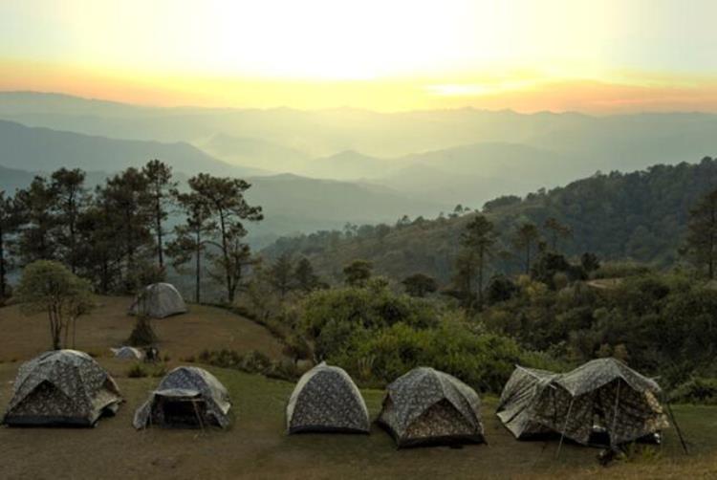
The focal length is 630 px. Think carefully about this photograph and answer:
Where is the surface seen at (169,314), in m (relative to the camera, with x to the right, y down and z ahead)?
(-10.99, 4.31, 36.53)

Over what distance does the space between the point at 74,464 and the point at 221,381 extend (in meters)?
6.87

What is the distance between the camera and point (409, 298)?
30359 mm

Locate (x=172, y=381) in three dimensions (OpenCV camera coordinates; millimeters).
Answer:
(-4958, 3785, 16734)

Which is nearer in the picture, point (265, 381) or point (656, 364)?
point (265, 381)

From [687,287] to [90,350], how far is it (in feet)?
113

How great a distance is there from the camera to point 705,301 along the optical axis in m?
36.2

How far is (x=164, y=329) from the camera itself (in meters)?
33.8

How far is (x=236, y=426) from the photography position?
54.8ft

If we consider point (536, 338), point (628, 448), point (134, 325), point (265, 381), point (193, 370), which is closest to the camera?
point (628, 448)

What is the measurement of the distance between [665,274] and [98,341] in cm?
3736

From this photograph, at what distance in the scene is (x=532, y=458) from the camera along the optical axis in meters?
14.4

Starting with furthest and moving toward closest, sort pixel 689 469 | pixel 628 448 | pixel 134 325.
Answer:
pixel 134 325 → pixel 628 448 → pixel 689 469

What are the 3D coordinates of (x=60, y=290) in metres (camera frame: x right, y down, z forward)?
(-12.83, 2.16, 27.05)

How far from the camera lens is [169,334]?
3272 centimetres

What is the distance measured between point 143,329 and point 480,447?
65.8 feet

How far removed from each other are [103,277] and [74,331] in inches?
699

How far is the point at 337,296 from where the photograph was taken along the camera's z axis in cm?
2927

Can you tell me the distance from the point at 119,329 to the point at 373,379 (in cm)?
1699

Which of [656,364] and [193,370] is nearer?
[193,370]

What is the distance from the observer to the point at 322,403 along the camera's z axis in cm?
1625

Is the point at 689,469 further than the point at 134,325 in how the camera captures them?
No

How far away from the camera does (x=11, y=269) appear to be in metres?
48.2
